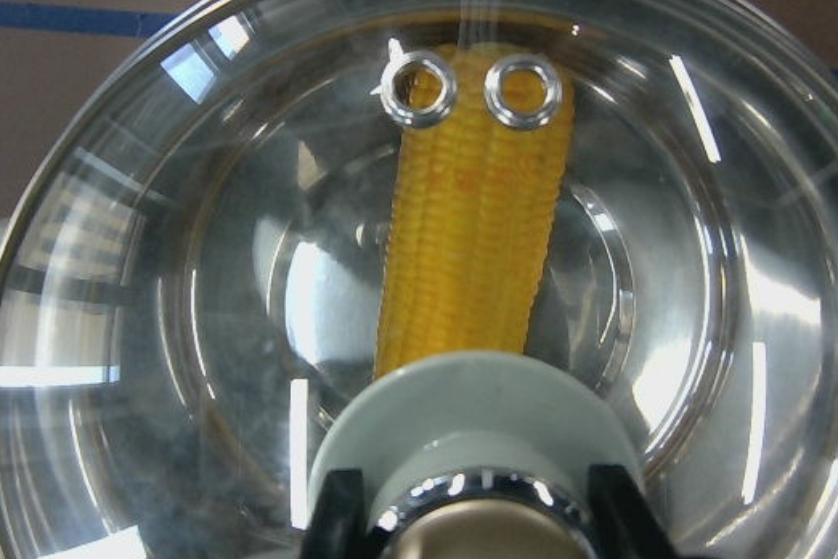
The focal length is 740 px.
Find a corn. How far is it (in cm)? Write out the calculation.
Position in the image: (475, 191)
Endpoints: (394, 203), (551, 226)
Apparent size = √((551 − 394)² + (226 − 203)²) = 159 px
Physical size ≈ 4.9 cm
Distance = focal length × physical size ÷ apparent size = 740 × 4.9 ÷ 159 = 22.8 cm
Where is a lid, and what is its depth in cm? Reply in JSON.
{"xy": [180, 306], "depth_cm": 22.3}
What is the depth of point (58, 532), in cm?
19.5
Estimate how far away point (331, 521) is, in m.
0.132
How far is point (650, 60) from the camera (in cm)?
19.0
